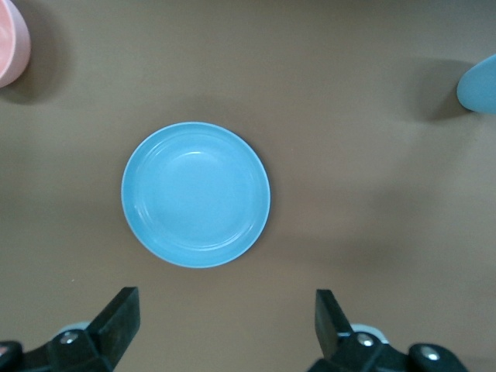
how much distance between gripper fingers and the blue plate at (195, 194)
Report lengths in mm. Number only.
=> 266
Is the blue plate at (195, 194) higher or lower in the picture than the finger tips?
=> higher
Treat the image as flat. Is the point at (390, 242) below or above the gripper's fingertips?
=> above
